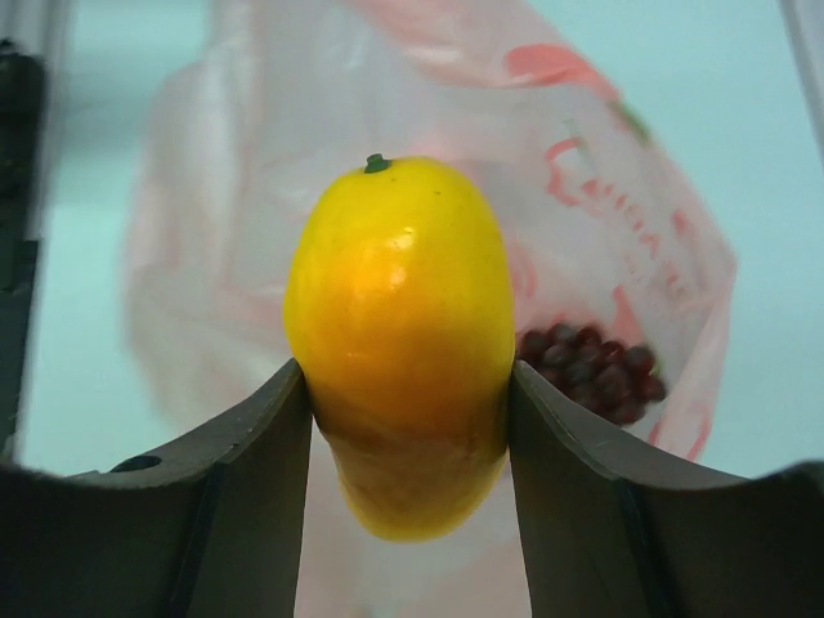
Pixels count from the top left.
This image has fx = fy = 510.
Give your best guess for how wide the orange-yellow mango is.
For the orange-yellow mango, the width is 5.6 centimeters.
Give an estimate of the overall length of the orange-yellow mango.
The estimate for the length of the orange-yellow mango is 10.7 centimeters.
In terms of depth, which comes first from the camera: the plastic bag or the orange-yellow mango?
From the camera's viewpoint, the closer of the plastic bag and the orange-yellow mango is the orange-yellow mango.
